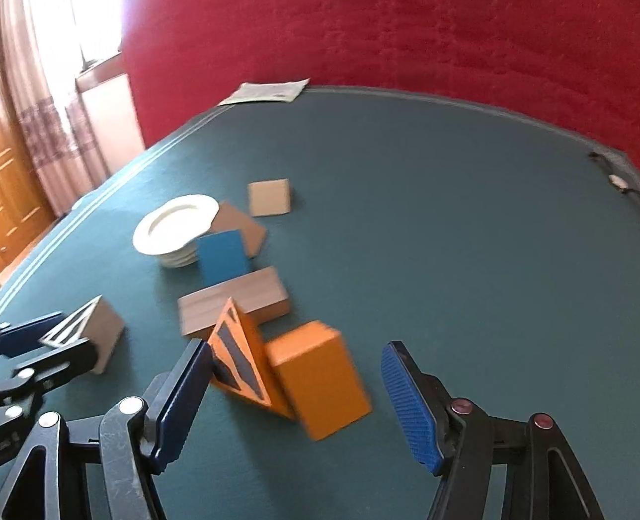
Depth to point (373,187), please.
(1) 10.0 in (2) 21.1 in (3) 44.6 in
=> (1) 10.0 in
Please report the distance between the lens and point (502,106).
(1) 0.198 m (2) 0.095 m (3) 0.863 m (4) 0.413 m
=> (4) 0.413 m
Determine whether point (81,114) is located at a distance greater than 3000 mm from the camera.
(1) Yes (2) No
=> (2) No
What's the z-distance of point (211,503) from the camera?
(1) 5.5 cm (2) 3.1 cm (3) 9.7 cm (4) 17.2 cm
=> (3) 9.7 cm
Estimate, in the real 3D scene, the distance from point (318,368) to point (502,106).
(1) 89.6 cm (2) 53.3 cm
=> (2) 53.3 cm
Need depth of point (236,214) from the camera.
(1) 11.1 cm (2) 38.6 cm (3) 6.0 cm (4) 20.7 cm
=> (4) 20.7 cm
